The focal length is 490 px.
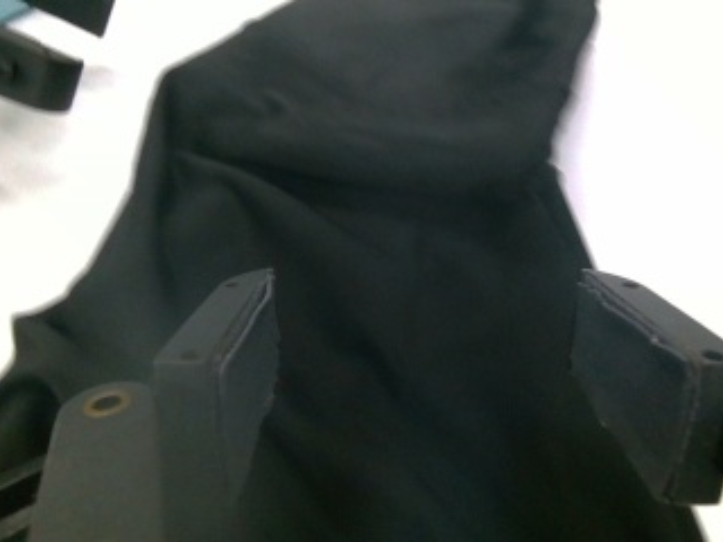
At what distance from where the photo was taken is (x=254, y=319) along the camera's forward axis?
0.276ft

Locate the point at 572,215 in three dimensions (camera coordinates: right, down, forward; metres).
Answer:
(0.075, -0.020, 0.171)

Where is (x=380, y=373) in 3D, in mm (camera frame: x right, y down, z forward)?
(6, 30, 145)

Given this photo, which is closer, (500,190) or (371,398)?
(371,398)

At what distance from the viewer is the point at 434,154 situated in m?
0.195

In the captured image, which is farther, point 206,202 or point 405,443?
point 206,202

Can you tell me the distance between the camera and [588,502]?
10.5cm

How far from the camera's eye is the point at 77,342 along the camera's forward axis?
0.159 meters

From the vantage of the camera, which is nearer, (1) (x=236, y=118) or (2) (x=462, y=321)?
(2) (x=462, y=321)

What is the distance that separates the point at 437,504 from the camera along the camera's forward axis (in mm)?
112

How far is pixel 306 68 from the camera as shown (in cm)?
24.4

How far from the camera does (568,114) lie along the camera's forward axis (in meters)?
0.207

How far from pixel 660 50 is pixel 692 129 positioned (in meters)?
0.056

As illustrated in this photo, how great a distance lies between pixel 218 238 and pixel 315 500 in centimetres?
10.3

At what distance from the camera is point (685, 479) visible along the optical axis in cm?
6.8

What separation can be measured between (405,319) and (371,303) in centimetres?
1.3

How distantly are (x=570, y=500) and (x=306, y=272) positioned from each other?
0.351 ft

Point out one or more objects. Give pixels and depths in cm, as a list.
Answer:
- cloth (401, 145): 20.1 cm
